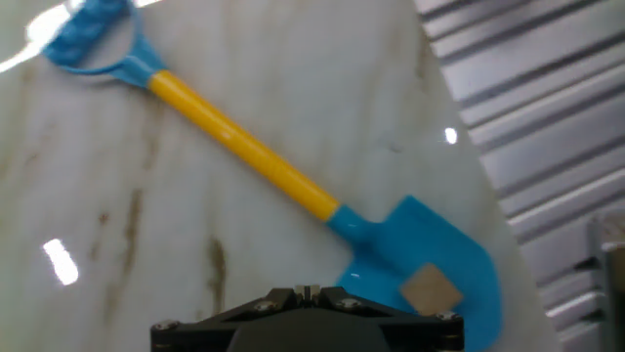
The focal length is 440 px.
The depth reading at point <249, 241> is 343mm.
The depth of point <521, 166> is 350mm.
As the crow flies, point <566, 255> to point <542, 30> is 179mm.
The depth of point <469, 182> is 347mm.
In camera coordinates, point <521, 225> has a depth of 347mm.
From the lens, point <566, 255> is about 346mm away.
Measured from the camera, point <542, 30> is 356mm away.
